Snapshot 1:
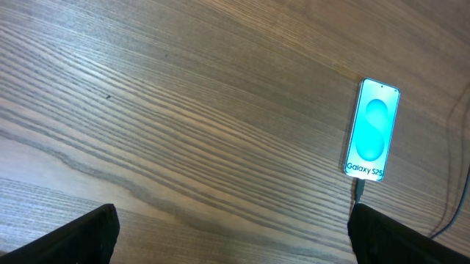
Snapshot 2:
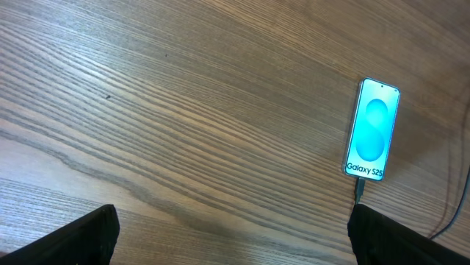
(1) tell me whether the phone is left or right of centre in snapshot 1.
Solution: Right.
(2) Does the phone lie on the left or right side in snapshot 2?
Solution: Right.
